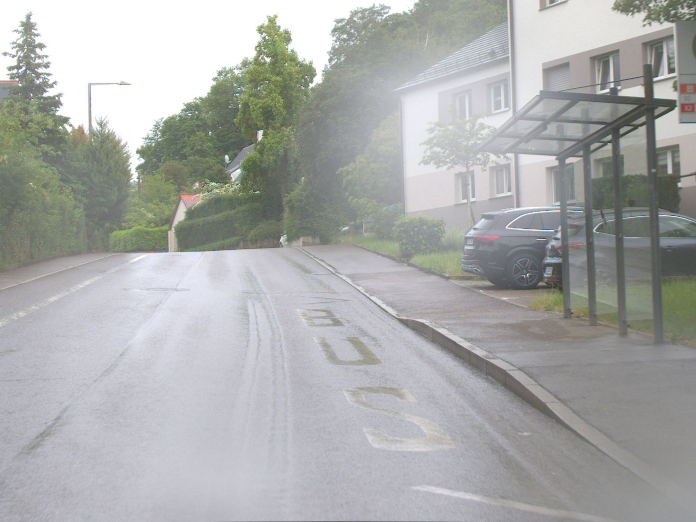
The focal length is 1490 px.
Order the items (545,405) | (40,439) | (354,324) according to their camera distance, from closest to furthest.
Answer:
(40,439)
(545,405)
(354,324)

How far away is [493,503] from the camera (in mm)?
8328

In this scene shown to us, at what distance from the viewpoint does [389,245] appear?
166 ft

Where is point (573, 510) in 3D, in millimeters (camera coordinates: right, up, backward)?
(1235, -1356, -8182)

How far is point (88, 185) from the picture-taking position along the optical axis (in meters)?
59.3

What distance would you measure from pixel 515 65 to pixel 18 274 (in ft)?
64.9

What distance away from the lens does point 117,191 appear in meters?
66.9

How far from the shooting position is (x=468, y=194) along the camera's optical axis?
51.6m

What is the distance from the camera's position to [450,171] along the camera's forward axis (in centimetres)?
5265

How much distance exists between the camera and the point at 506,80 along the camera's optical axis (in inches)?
1959

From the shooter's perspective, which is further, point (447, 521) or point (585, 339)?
point (585, 339)

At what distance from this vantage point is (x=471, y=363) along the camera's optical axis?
16.5 meters

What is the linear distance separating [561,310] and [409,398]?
10.3m

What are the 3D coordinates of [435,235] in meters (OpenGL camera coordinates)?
(2.52, 0.73, -42.93)

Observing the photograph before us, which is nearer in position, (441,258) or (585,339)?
(585,339)

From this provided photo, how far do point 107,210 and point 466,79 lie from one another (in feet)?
69.9

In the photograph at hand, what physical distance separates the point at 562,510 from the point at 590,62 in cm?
3314

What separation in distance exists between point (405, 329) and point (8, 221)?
22040mm

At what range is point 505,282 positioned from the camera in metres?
31.1

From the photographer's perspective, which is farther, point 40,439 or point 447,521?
point 40,439

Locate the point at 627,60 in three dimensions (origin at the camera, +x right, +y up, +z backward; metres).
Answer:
(7.37, 5.23, -39.26)

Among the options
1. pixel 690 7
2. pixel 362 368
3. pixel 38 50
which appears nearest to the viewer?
pixel 690 7

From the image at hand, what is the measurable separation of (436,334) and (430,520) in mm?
12800
